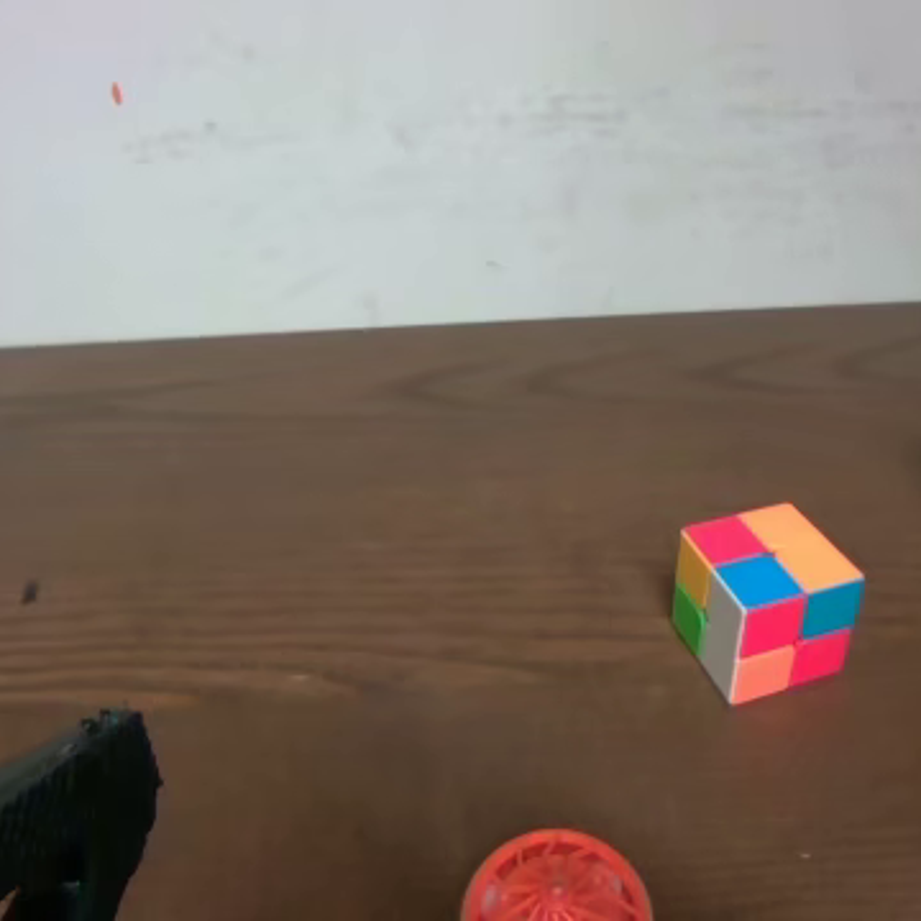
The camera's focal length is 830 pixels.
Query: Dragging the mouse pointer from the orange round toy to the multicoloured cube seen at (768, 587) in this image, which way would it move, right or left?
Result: right
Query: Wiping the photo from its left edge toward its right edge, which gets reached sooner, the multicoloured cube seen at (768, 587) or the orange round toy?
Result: the orange round toy
